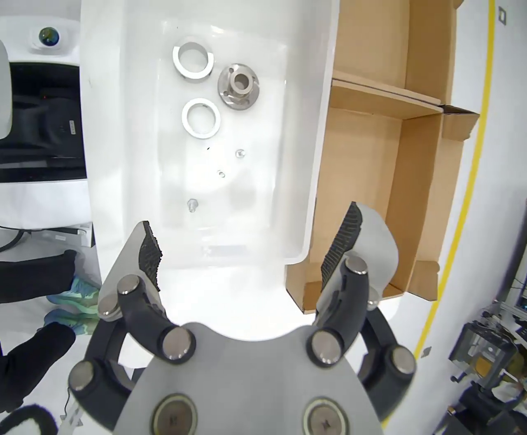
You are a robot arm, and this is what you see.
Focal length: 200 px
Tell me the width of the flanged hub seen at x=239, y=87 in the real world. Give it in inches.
Looks like 2.1 inches.
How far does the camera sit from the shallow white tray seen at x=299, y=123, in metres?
The depth is 0.264 metres.
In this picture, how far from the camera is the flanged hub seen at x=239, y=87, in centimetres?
The depth is 24.9 centimetres.
